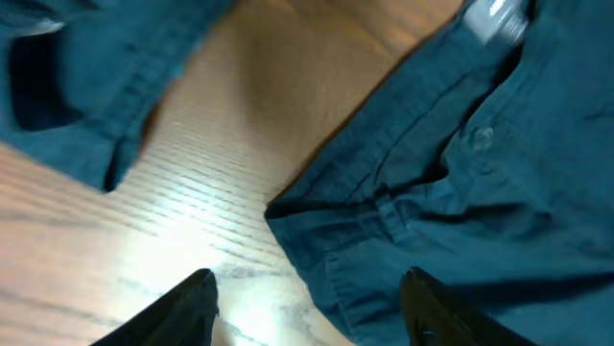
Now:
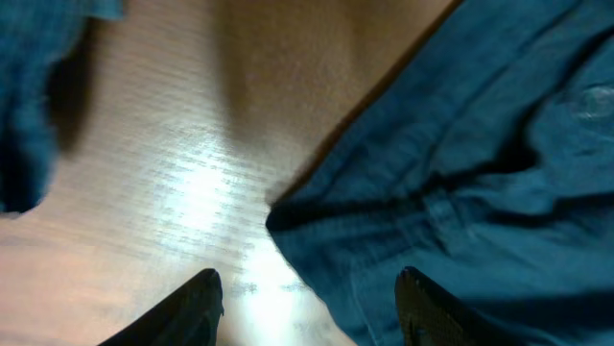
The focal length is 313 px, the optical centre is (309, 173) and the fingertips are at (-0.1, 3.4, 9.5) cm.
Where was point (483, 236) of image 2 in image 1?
[417, 230]
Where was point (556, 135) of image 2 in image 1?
[461, 160]
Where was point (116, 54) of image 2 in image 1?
[175, 98]
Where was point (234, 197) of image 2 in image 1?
[241, 198]
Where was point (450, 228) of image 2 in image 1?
[394, 222]
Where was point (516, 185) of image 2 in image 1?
[436, 192]
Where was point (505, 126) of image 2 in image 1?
[428, 154]
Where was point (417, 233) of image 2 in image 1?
[372, 226]
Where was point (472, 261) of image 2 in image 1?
[412, 248]
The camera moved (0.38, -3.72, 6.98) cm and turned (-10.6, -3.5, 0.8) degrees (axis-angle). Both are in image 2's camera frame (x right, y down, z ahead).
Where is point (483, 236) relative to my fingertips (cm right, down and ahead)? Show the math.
Same point in image 1: (417, 230)
Lens distortion: small
Corrected for the turn = (417, 230) rotated by (10.6, 3.5, -0.8) degrees = (437, 170)
Disparity in y = 170 − 236 = -66 px
Pixels from centre = 170 − 173 = -3 px
Depth = (focal length × move down − pixels from centre × move ahead) / disparity = (313 × (-3.72) − (-3) × 6.98) / (-66) = (-1164.36 − (-20.94)) / (-66) = -1143.42 / (-66) = 17.3 cm
Right of the camera = (x − centre x) × depth / focal length = (483 − 309) × 17.3 / 313 = 9.6 cm
Down from the camera = (y − centre y) × depth / focal length = (236 − 173) × 17.3 / 313 = 3.5 cm
Offset = (right, down, depth) − fingertips = (9.6, 3.5, 17.3) − (-0.1, 3.4, 9.5) = (9.7, 0.1, 7.8) cm
Is that point where the fingertips would close? no
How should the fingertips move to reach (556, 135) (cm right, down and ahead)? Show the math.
Same point in image 1: (461, 160)
Lens distortion: small
Corrected for the turn = (461, 160) rotated by (10.6, 3.5, -0.8) degrees = (489, 97)
Disparity in x = 489 − 556 = -67 px
Pixels from centre = 489 − 309 = 180 px
Depth = (focal length × move right − pixels from centre × move ahead) / disparity = (313 × 0.38 − 180 × 6.98) / (-67) = (118.94 − 1256.4) / (-67) = -1137.46 / (-67) = 17.0 cm
Right of the camera ≈ 13.7 cm
Down from the camera ≈ -2.1 cm
Offset = (right, down, depth) − fingertips = (13.7, -2.1, 17.0) − (-0.1, 3.4, 9.5) = (13.8, -5.5, 7.5) cm
Is that point where the fingertips would close? no
